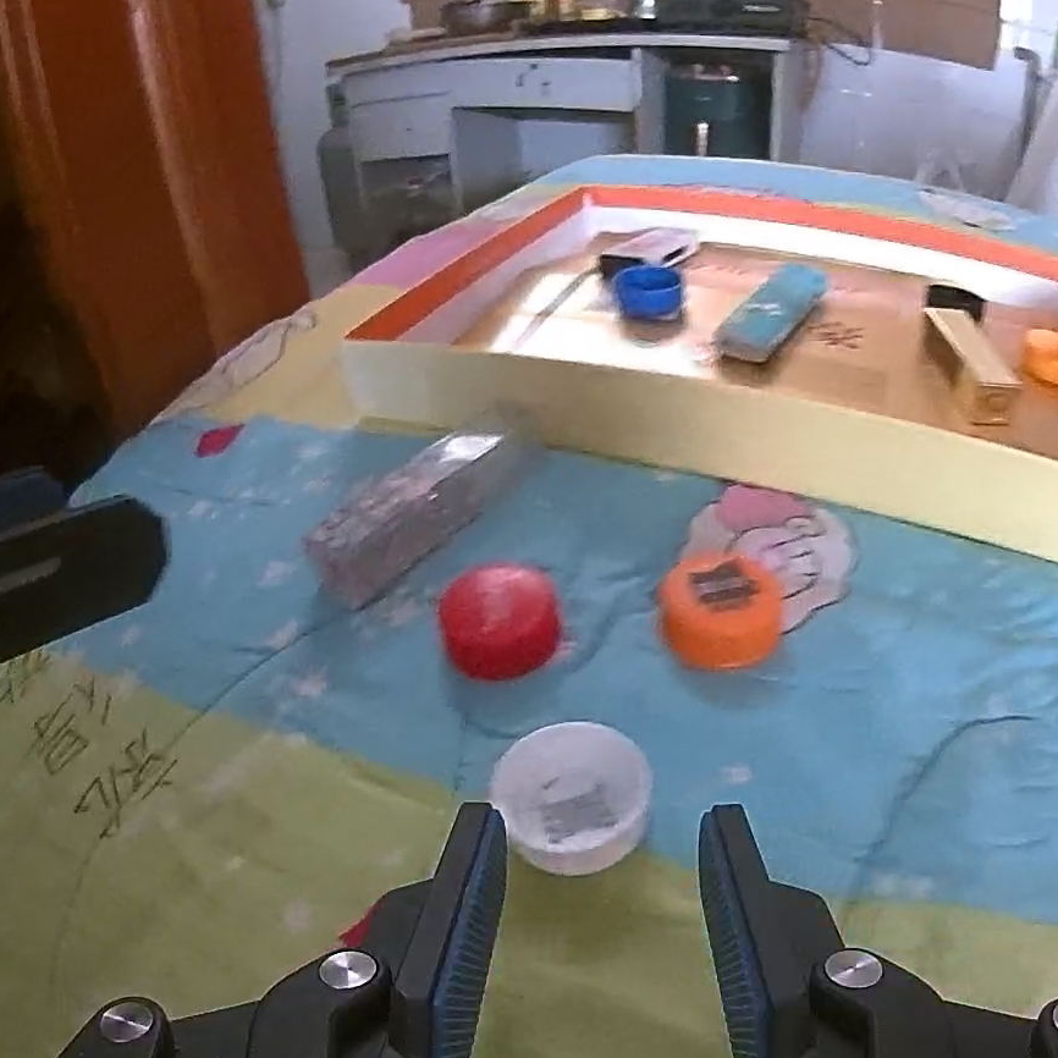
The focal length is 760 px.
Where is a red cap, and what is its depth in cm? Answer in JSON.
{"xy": [496, 612], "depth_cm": 18.0}
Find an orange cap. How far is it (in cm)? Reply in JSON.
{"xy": [720, 601], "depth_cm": 17.7}
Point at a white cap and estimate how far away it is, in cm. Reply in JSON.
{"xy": [571, 788], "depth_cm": 14.8}
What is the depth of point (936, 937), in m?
0.128
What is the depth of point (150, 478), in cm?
25.2
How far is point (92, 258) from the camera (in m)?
0.241
